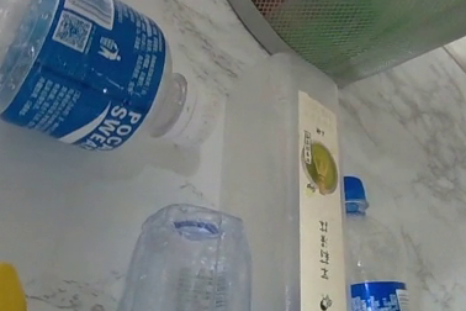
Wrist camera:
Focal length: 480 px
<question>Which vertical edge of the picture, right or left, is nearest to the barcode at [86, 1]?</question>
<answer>left</answer>
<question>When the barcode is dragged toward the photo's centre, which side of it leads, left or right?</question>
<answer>right</answer>
